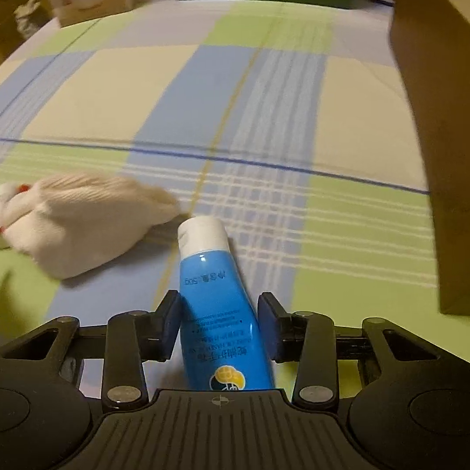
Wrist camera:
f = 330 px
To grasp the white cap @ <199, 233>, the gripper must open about 1 inch.
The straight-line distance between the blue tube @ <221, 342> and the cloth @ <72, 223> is 4 inches.
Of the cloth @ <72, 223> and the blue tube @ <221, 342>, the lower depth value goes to the blue tube.
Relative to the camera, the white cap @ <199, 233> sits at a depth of 6 inches.
